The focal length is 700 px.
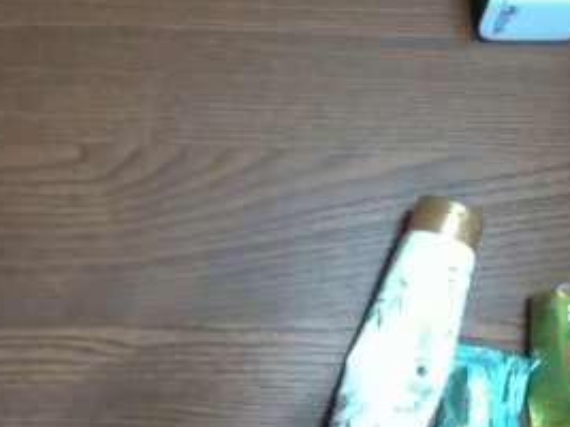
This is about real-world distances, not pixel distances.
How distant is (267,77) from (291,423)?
24.1cm

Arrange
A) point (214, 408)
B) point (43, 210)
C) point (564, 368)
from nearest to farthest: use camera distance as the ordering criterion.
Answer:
1. point (564, 368)
2. point (214, 408)
3. point (43, 210)

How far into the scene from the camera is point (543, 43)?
20.41 inches

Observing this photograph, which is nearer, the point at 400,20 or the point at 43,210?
the point at 43,210

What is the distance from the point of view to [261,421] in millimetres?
451

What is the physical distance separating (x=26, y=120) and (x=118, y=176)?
0.07 meters

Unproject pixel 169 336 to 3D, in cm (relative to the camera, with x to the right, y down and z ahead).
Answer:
(-7.3, 8.0, 46.4)

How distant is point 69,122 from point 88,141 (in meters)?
0.02

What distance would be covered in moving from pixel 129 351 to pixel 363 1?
0.30m

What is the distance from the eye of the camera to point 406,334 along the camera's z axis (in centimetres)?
42.5

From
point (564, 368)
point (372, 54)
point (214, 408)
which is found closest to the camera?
point (564, 368)

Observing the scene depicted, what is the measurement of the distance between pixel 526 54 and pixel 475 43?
1.61 inches

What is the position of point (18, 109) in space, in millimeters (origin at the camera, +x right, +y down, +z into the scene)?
(-177, -69, 499)

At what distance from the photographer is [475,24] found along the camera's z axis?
0.52m

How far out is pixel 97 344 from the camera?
0.46m

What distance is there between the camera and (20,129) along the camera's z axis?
0.50 m

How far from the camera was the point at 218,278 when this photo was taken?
1.552ft

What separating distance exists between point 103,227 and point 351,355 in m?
0.18

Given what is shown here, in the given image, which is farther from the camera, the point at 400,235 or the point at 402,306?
the point at 400,235

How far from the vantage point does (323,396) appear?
0.46m

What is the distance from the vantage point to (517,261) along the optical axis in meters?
0.48

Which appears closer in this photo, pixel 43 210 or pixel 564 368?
pixel 564 368

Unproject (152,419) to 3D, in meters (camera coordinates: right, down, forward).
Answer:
(-0.082, 0.131, 0.451)
